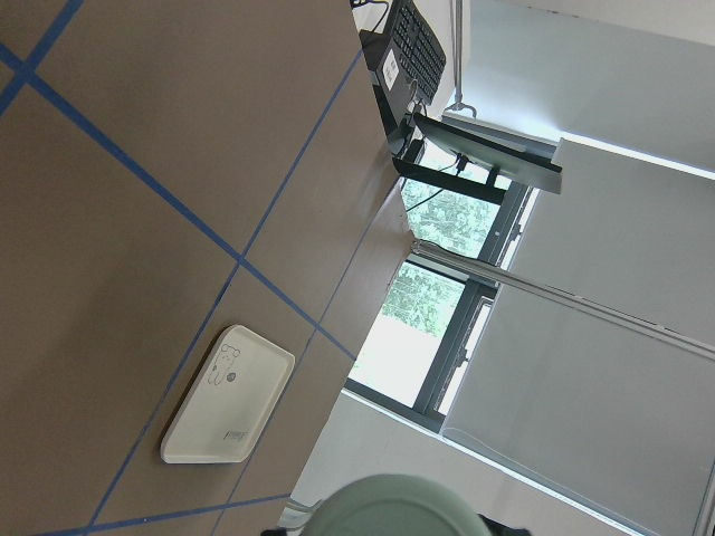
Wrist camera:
Operator: What's the distance to the spot at (62,212) from the camera position, in centimeters? Return JSON.
Robot: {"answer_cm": 46.0}
Operator: What's the camera depth reading for the spot at (473,437), in centimeters? Return JSON.
Robot: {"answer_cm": 233.8}
Operator: What's the as-the-crow-flies distance from the spot at (111,351) to the spot at (169,214), in centimeters? Return JSON.
Robot: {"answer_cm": 16.6}
Operator: Check whether the spot at (392,268) lies at a greater depth than the spot at (111,351). Return JSON.
Robot: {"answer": true}
Operator: Tell me how far into the scene the spot at (494,153) sits, measured from the camera. (Unit: centimeters) Return JSON.
Robot: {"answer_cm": 107.2}
Operator: Need depth of the spot at (169,214) from the camera. (Unit: centimeters) Return JSON.
Robot: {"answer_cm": 58.5}
